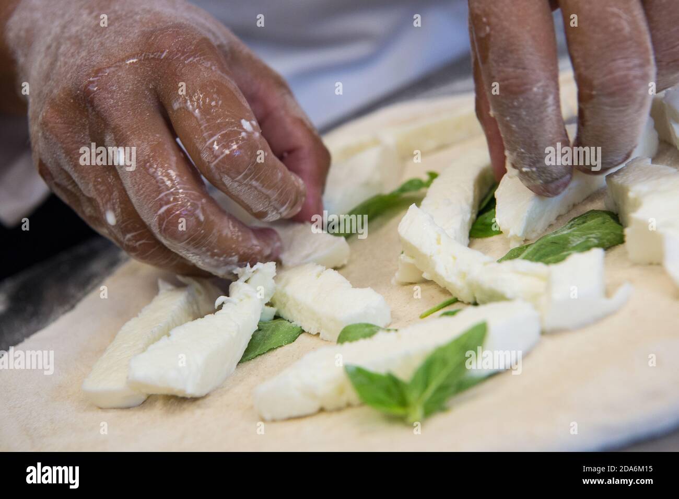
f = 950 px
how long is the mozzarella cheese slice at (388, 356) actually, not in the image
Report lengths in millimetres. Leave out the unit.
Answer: 80
